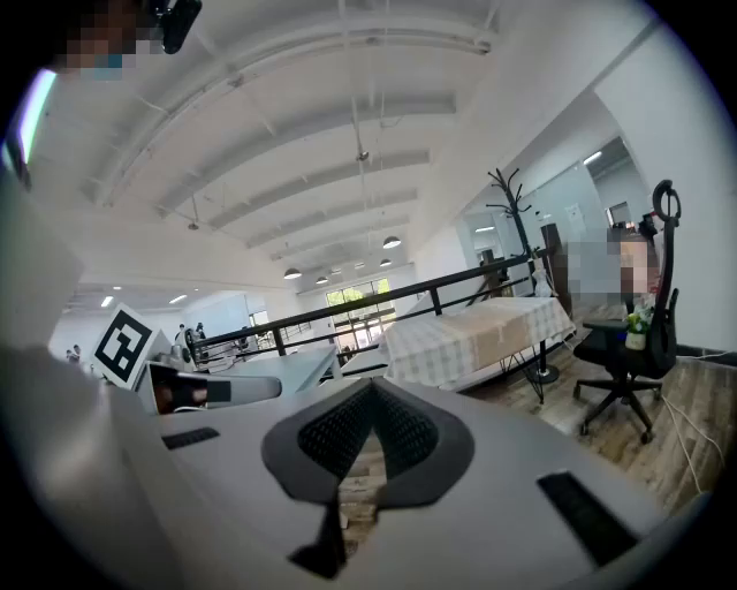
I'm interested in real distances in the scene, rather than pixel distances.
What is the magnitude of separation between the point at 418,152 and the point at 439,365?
14.169ft

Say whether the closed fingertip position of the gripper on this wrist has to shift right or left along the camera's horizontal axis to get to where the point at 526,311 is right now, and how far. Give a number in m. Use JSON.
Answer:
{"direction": "right", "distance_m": 0.795}

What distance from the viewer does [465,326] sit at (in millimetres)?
830

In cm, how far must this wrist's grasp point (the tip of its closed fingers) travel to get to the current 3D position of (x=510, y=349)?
94.1

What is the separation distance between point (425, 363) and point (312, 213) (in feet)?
16.263

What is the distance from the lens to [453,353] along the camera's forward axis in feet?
2.349

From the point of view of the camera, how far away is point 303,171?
10.005 feet

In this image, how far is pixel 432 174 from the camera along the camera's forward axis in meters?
3.649

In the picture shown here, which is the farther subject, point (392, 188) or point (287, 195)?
point (392, 188)

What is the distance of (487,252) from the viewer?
2.730 meters

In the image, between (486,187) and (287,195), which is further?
(287,195)

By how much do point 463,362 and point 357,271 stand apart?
6071 mm

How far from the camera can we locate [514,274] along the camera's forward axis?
3600mm

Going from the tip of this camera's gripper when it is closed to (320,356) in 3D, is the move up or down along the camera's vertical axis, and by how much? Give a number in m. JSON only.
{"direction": "down", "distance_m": 0.312}

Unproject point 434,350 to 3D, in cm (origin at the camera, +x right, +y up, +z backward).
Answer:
(27.7, -24.2, -71.8)

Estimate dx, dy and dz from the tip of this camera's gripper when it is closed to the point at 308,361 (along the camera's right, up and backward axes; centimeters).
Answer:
(-35.5, -32.2, -81.9)

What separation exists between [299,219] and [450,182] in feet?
13.172

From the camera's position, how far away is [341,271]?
6.608 m

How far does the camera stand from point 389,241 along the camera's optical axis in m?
4.831

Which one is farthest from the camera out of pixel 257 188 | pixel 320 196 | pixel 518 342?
pixel 320 196

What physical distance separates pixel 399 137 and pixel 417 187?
191.4cm

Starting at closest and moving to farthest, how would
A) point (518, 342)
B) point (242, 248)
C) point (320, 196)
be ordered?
point (518, 342) < point (320, 196) < point (242, 248)

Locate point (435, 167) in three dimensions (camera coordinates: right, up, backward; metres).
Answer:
(1.499, 2.986, -3.388)

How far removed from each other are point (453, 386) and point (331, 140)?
4.038 meters

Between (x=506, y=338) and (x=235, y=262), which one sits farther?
(x=235, y=262)

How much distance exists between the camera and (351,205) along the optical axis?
4.628 metres

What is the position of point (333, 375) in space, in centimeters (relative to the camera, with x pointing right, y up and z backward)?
(-25.9, -54.0, -110.8)
